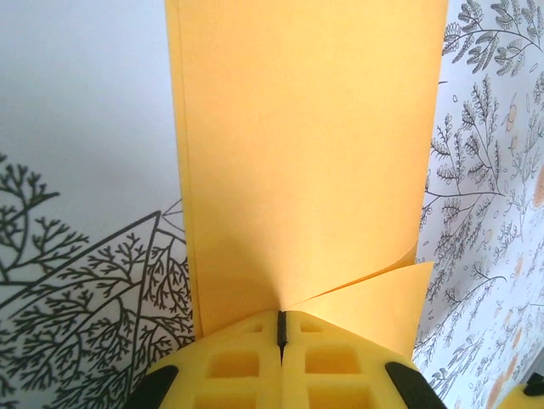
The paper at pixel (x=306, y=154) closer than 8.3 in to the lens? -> Yep.
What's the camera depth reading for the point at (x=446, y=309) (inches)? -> Close to 7.0 in.
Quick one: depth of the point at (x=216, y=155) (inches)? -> 2.8 in from the camera.
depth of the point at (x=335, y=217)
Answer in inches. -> Somewhere near 3.9 in.
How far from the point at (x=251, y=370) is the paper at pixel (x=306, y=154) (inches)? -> 2.1 in or so.
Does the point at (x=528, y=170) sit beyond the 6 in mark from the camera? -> Yep.
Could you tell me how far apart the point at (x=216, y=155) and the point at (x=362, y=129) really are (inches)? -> 1.9 in or so.
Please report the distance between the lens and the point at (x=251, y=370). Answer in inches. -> Depth: 2.8 in.
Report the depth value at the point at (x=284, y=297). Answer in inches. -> Its depth is about 3.7 in.
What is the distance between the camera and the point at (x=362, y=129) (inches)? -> I'd estimate 3.9 in.
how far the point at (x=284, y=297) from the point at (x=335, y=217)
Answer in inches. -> Roughly 1.1 in.
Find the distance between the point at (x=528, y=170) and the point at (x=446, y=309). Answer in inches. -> Approximately 4.5 in.
